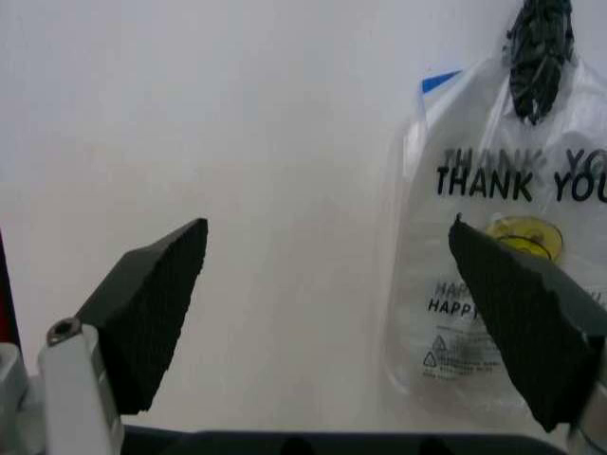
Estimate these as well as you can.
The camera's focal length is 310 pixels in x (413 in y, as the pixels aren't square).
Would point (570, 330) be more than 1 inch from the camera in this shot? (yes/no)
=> yes
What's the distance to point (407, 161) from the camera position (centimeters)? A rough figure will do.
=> around 41 centimeters
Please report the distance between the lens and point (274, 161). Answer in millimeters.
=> around 454 millimeters
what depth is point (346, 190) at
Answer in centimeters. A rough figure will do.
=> around 46 centimeters
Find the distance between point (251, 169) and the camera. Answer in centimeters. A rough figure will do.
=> around 46 centimeters
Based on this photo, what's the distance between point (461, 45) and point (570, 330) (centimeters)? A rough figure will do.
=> around 42 centimeters
